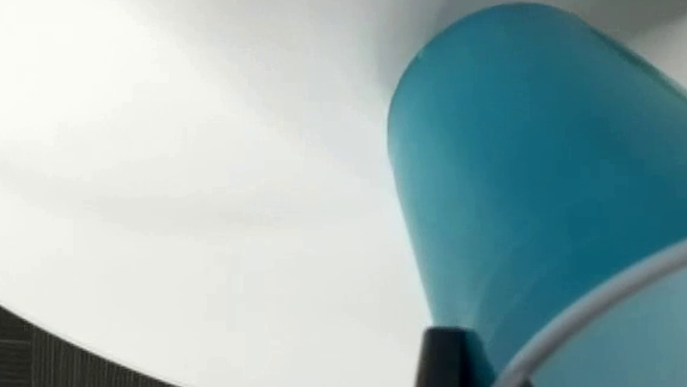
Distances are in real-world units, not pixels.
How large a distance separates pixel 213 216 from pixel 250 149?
2.6 centimetres

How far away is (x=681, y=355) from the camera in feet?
0.67

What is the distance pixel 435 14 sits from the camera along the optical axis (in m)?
0.26

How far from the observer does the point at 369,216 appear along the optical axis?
0.29 meters

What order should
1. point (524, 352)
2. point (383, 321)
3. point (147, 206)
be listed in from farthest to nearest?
1. point (383, 321)
2. point (147, 206)
3. point (524, 352)

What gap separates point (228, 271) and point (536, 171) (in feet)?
0.47

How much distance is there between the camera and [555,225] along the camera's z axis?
153 mm

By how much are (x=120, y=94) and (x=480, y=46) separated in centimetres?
10.1

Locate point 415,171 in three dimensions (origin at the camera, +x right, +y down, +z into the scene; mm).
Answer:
(17, -5, 217)

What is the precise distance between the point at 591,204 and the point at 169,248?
16.3cm

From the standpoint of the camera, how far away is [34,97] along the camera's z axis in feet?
0.81

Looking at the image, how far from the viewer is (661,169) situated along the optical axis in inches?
6.05

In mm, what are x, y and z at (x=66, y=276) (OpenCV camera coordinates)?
(-89, 26, 277)

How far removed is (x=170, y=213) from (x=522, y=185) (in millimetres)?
138

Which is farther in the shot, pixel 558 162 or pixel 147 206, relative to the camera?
pixel 147 206

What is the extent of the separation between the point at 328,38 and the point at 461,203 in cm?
9.1

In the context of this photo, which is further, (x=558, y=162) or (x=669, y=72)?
(x=669, y=72)

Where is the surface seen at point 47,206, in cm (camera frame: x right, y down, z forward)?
(-9.1, 0.4, 26.5)

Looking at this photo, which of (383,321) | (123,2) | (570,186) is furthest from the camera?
(383,321)

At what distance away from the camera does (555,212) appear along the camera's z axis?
0.16m

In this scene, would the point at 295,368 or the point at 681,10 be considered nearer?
the point at 681,10

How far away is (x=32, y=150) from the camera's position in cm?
25.5

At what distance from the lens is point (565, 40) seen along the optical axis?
0.746ft
